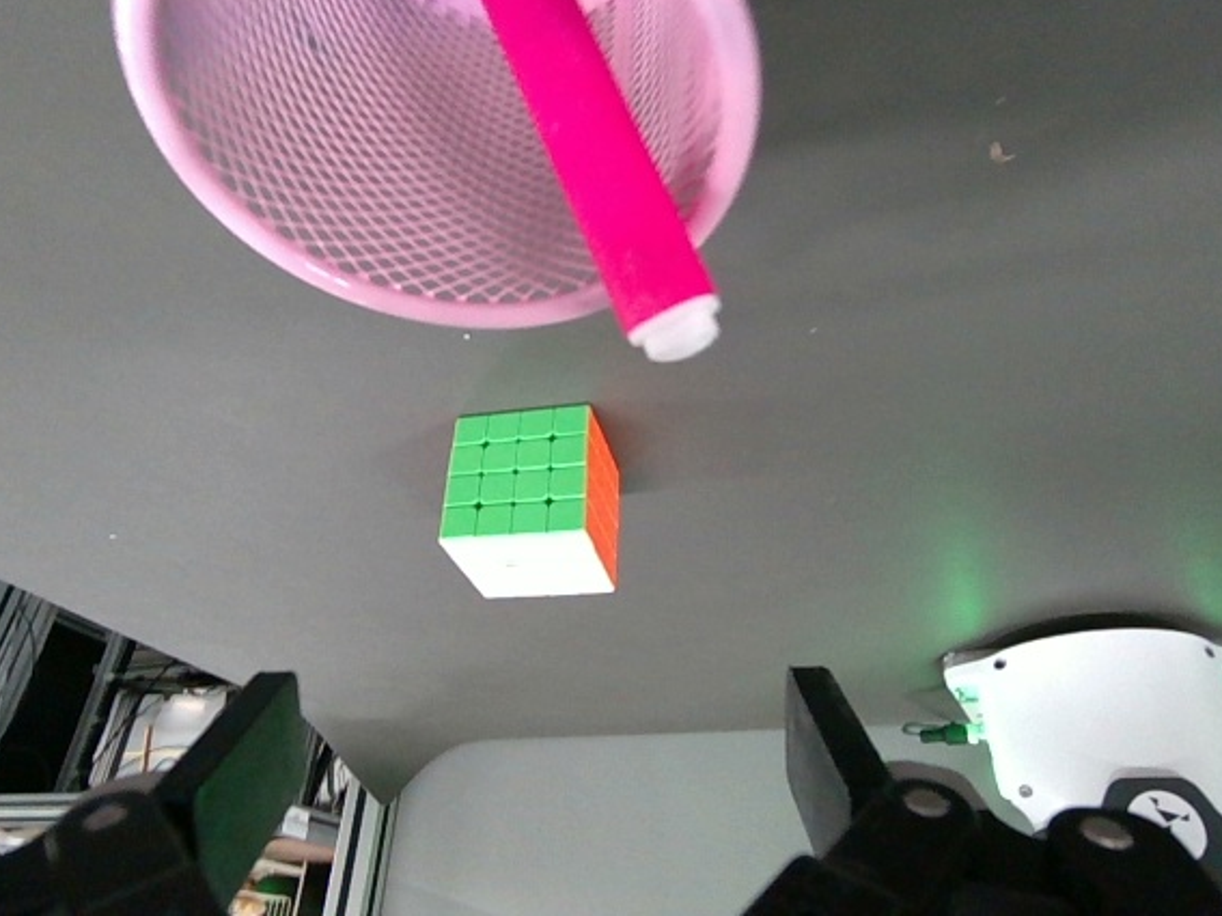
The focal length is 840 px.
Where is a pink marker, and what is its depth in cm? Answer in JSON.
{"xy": [572, 119], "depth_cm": 12.5}
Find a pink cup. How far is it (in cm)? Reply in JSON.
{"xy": [313, 119], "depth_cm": 15.9}
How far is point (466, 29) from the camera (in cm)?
20.0
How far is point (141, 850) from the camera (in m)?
0.096
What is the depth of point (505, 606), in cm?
54.4
